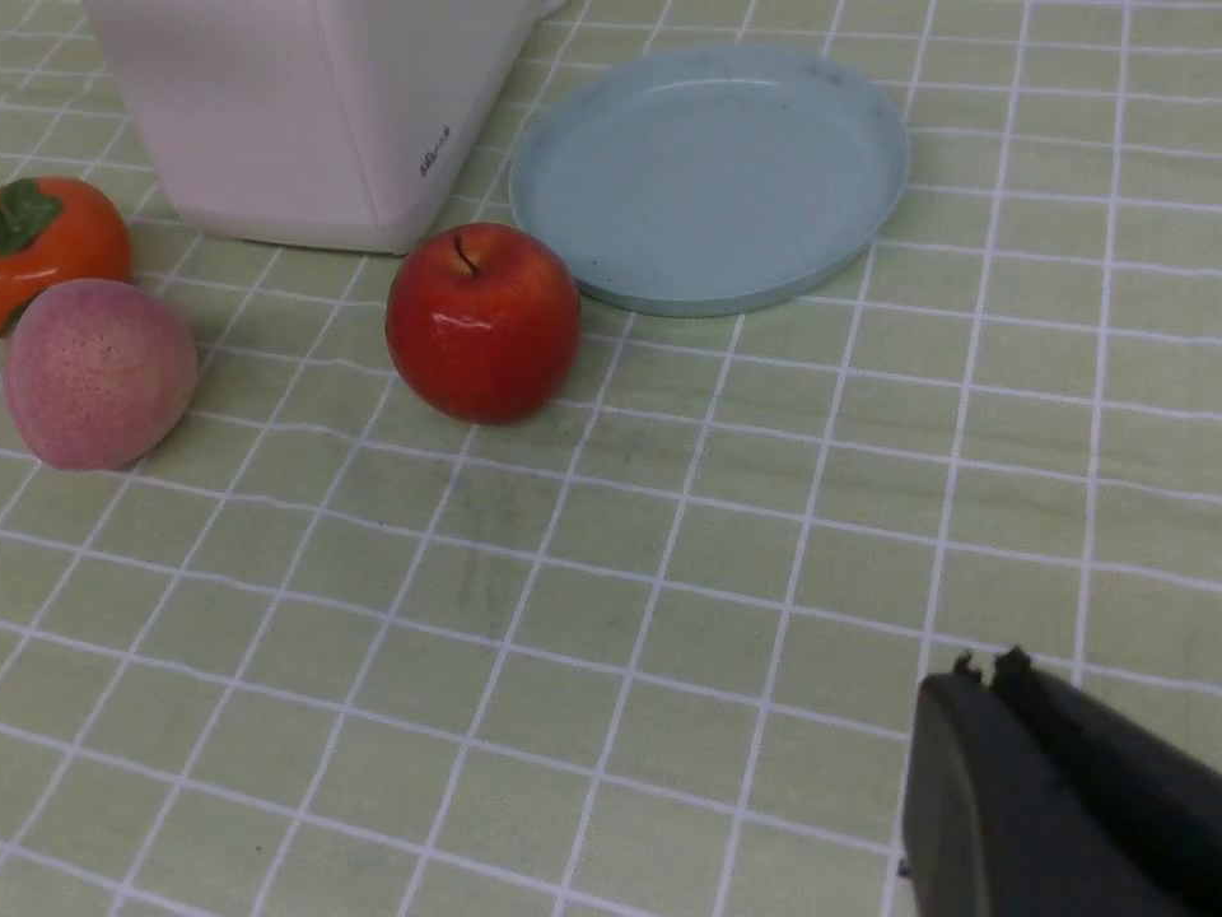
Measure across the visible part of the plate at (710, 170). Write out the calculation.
Actual span ≈ 18.4 cm
Edge pixels: (509, 180), (906, 180)
Span in the image = 906 - 509 = 397 px
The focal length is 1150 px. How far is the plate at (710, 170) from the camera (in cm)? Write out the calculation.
Distance = focal length * actual span / span in the image = 1150 * 18.4 / 397 = 53.3 cm
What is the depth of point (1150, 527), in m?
0.404
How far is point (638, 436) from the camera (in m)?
0.468
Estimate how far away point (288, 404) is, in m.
0.513
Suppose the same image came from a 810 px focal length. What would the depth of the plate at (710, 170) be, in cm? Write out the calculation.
Distance = focal length * actual span / span in the image = 810 * 18.4 / 397 = 37.5 cm
